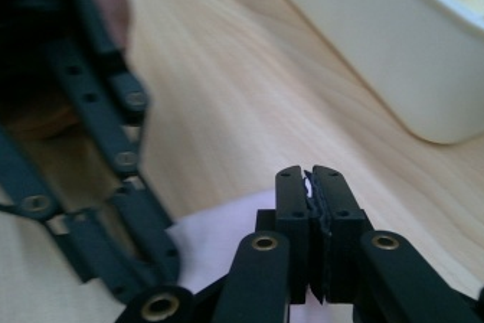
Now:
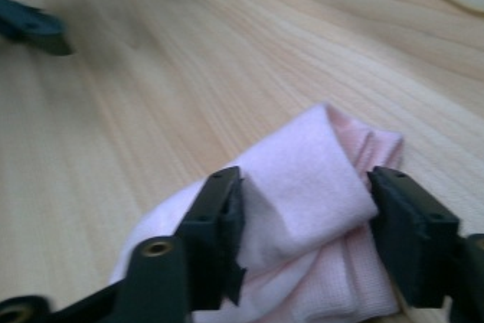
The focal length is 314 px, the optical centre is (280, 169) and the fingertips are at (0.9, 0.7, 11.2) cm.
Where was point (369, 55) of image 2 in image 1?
[338, 141]
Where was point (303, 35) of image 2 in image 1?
[290, 108]
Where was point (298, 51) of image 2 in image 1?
[285, 120]
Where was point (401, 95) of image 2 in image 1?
[357, 179]
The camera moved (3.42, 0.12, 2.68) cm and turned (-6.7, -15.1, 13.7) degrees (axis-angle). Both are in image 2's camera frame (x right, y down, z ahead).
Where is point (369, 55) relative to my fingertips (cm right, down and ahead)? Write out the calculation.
In image 1: (338, 141)
Lens distortion: small
With the camera's turn undone = (338, 141) rotated by (6.7, 15.1, -13.7) degrees = (417, 74)
Parallax in x = 417 - 369 = 48 px
Pixels from centre = 417 - 280 = 137 px
Depth = (focal length * move right - pixels from centre * move ahead) / parallax = (314 * 3.42 - 137 * 2.68) / 48 = (1073.88 - 367.16) / 48 = 706.72 / 48 = 14.7 cm
Right of the camera = (x - centre x) * depth / focal length = (369 - 280) * 14.7 / 314 = 4.2 cm
Down from the camera = (y - centre y) * depth / focal length = (55 - 169) * 14.7 / 314 = -5.3 cm
Offset = (right, down, depth) - fingertips = (4.2, -5.3, 14.7) - (0.9, 0.7, 11.2) = (3.3, -6.0, 3.5) cm
If I closed now, would that point be between the fingertips? no
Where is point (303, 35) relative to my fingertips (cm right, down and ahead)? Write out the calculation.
In image 1: (290, 108)
Lens distortion: small
With the camera's turn undone = (290, 108) rotated by (6.7, 15.1, -13.7) degrees = (356, 55)
Parallax in x = 356 - 303 = 53 px
Pixels from centre = 356 - 280 = 76 px
Depth = (focal length * move right - pixels from centre * move ahead) / parallax = (314 * 3.42 - 76 * 2.68) / 53 = (1073.88 - 203.68) / 53 = 870.2 / 53 = 16.4 cm
Right of the camera = (x - centre x) * depth / focal length = (303 - 280) * 16.4 / 314 = 1.2 cm
Down from the camera = (y - centre y) * depth / focal length = (35 - 169) * 16.4 / 314 = -7.0 cm
Offset = (right, down, depth) - fingertips = (1.2, -7.0, 16.4) - (0.9, 0.7, 11.2) = (0.3, -7.7, 5.2) cm
If I closed now, would that point be between the fingertips? no
